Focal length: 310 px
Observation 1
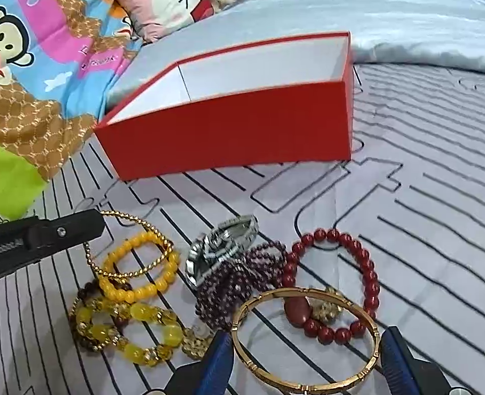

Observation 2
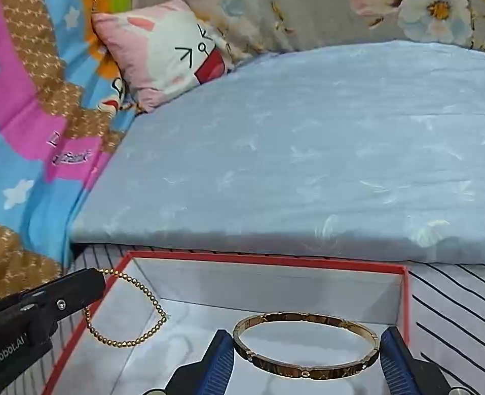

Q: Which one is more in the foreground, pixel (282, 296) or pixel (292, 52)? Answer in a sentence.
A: Measured from the camera, the closer of pixel (282, 296) and pixel (292, 52) is pixel (282, 296).
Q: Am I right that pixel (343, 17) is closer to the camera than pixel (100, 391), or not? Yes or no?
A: no
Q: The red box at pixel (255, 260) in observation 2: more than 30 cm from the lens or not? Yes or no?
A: no
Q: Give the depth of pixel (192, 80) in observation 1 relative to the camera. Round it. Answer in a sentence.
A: Pixel (192, 80) in observation 1 appears at a camera distance of 41 cm.
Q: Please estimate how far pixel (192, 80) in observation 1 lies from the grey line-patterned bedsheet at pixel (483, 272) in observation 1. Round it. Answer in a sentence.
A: Measured in 3D, the distance from pixel (192, 80) in observation 1 to the grey line-patterned bedsheet at pixel (483, 272) in observation 1 is 40 cm.
